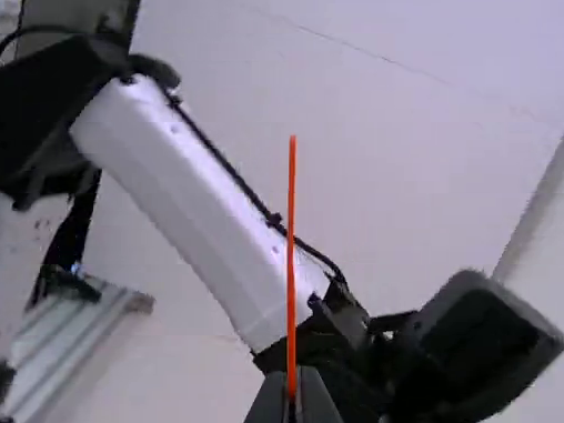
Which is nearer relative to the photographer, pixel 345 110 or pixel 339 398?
pixel 339 398

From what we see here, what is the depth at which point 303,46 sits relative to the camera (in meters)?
0.74

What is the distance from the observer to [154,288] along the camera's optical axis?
0.86 meters

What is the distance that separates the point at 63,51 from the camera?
24.5 centimetres

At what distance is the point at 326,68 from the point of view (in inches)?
29.46

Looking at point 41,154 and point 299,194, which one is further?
point 299,194

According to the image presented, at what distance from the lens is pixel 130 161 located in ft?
0.86

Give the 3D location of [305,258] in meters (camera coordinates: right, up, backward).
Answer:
(0.016, -0.031, -0.284)

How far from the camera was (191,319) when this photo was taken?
875 mm

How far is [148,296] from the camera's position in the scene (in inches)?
34.17

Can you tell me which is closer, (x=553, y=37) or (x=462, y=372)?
(x=462, y=372)

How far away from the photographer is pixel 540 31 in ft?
2.36

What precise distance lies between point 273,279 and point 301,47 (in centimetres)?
58.4

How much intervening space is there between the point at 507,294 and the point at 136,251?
72.8 cm

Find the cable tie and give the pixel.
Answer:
(290, 240)

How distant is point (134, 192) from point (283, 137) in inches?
21.06

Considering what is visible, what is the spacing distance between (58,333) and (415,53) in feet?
2.42

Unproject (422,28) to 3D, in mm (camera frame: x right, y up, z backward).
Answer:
(232, 302, -727)
